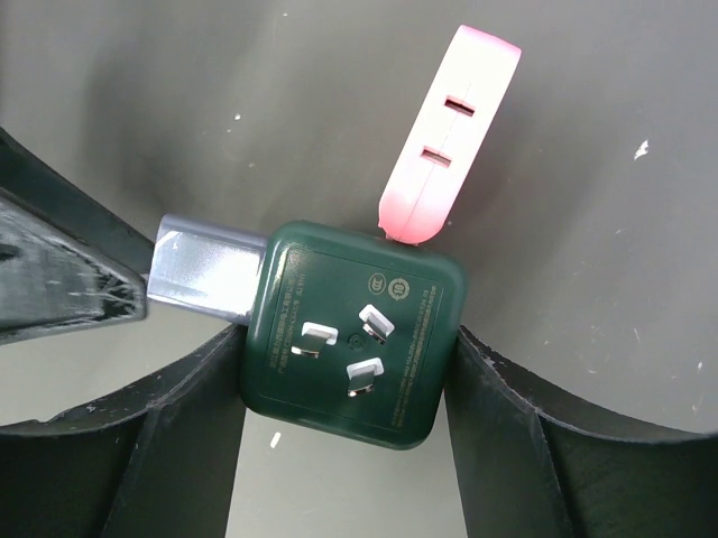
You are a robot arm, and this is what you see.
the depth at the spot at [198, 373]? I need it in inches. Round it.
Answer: It's 4 in away.
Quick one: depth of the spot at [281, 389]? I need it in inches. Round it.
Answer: 5 in.
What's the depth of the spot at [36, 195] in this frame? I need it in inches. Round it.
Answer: Maybe 7 in.
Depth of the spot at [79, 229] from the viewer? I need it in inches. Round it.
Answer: It's roughly 7 in from the lens.
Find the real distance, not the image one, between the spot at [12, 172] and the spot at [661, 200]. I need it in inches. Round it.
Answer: approx 9 in
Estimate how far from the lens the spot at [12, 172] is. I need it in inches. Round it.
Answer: It's about 6 in away.
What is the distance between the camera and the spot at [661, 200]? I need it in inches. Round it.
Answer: Around 6 in.
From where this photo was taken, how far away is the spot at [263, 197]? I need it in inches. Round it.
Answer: I'd estimate 7 in.
